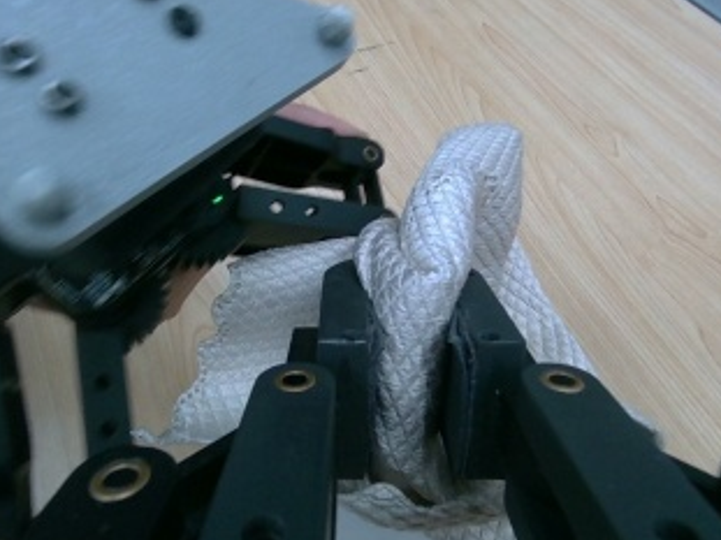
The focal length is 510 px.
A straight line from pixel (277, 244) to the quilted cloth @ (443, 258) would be 2.9 inches long.
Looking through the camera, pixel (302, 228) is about 5.4 inches away.
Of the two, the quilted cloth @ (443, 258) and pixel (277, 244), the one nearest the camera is the quilted cloth @ (443, 258).
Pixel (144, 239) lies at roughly 4.4 inches from the camera.
